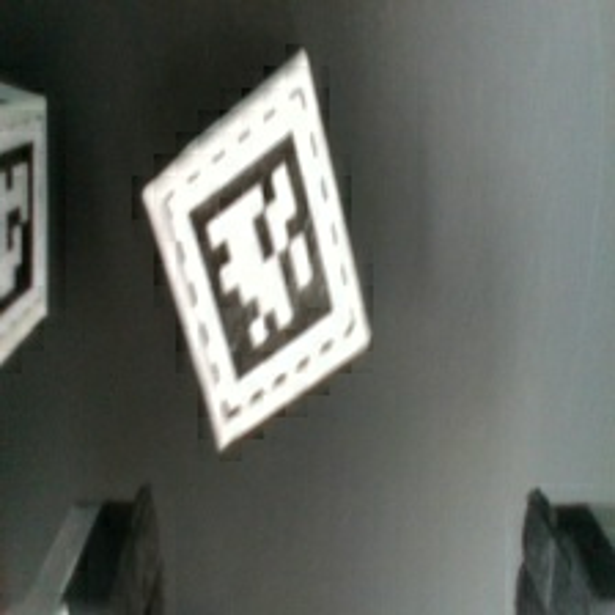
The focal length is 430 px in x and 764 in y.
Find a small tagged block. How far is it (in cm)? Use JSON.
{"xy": [248, 226], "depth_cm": 7.7}
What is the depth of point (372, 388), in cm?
11.7
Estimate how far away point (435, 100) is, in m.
0.104
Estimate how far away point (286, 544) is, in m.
0.125
